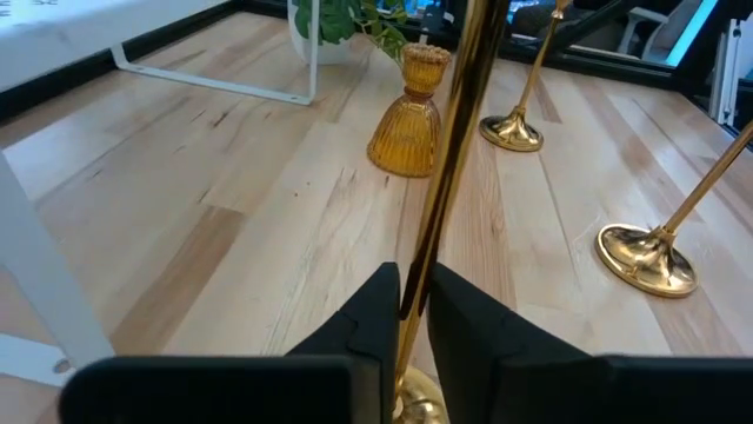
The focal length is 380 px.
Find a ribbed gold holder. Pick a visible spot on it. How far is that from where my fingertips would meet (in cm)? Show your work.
Where the fingertips would meet: at (414, 283), depth ~ 11.0 cm
Ribbed gold holder: at (401, 147), depth ~ 31.9 cm
Ahead = object depth - fingertip depth = 31.9 - 11.0 = 20.9 cm
Right of the fingertips ~ 0.9 cm
Down from the fingertips ~ -7.6 cm
Total distance = sqrt(ahead**2 + right**2 + down**2) = sqrt(20.9**2 + 0.9**2 + (-7.6)**2) = 22.3 cm
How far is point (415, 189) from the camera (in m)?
0.312
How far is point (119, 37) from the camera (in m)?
0.138
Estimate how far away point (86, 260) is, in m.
0.215
